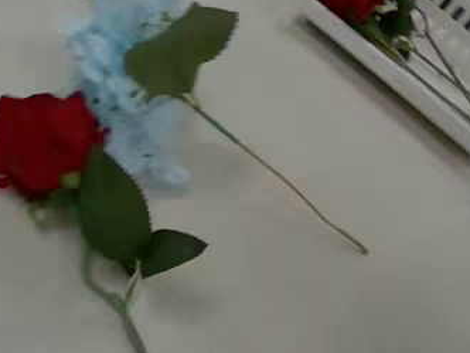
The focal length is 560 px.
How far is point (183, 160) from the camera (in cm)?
47.6
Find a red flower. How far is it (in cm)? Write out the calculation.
Location: (40, 141)
Edge pixels: (40, 94), (44, 197)
Apparent size = √((44 - 40)² + (197 - 94)²) = 103 px
Physical size ≈ 6.5 cm
Depth = focal length · physical size / apparent size = 560 · 6.5 / 103 = 35.3 cm
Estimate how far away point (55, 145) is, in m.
0.335
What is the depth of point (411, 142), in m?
0.685
